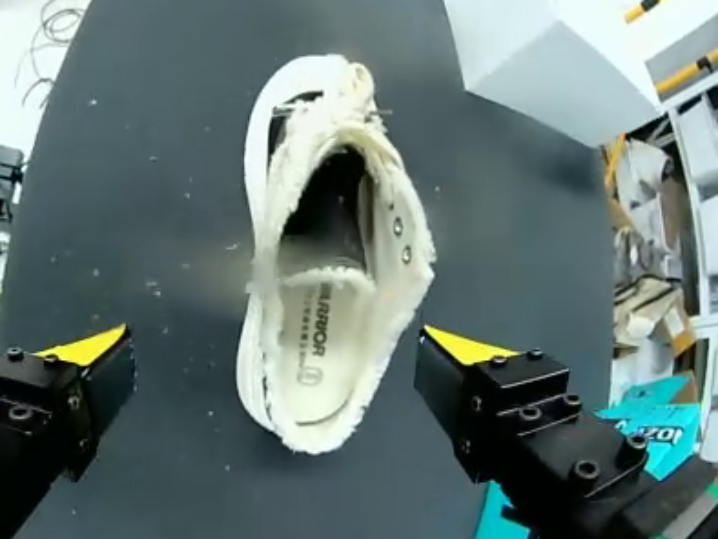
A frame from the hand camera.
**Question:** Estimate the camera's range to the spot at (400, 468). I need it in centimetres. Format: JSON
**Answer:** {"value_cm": 28.6}

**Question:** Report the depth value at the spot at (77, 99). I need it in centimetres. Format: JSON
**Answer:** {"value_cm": 19.6}

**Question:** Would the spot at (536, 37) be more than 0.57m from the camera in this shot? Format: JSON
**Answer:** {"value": false}

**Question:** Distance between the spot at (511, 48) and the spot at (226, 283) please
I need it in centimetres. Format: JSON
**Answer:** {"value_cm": 32.8}

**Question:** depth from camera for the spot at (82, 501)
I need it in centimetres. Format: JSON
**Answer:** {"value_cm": 17.5}

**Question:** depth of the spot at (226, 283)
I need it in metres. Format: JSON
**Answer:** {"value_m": 0.238}

